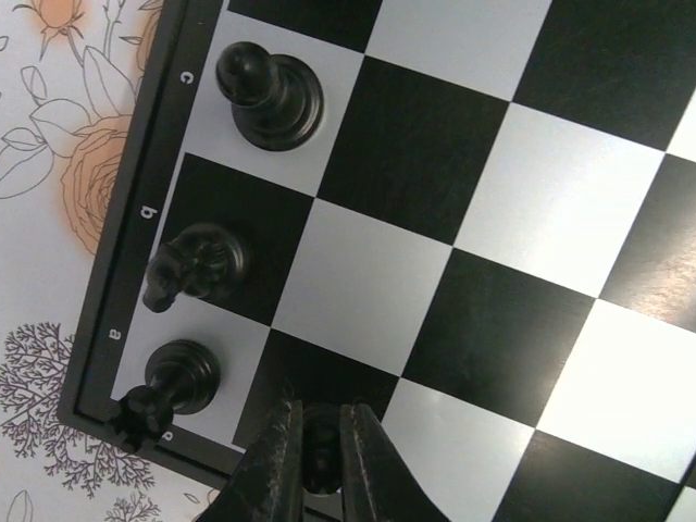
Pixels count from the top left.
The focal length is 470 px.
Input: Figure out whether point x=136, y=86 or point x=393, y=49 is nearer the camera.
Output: point x=393, y=49
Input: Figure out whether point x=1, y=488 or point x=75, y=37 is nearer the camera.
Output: point x=75, y=37
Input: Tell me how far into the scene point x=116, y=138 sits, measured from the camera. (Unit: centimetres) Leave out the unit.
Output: 12.2
